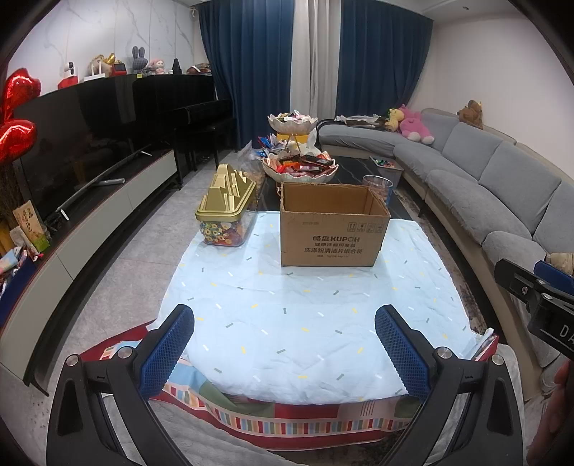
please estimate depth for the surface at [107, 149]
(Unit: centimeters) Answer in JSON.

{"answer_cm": 111.6}

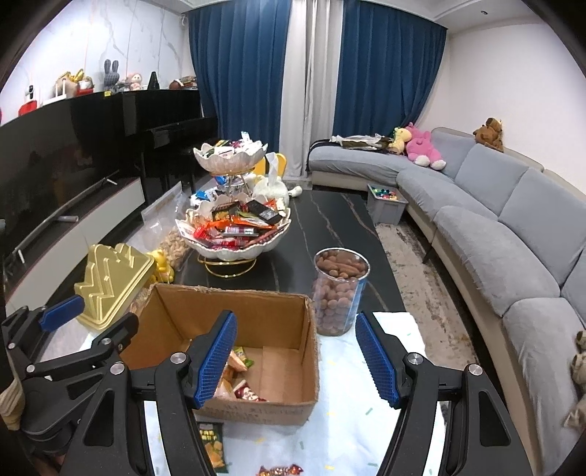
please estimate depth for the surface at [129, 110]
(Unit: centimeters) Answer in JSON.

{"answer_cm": 111.0}

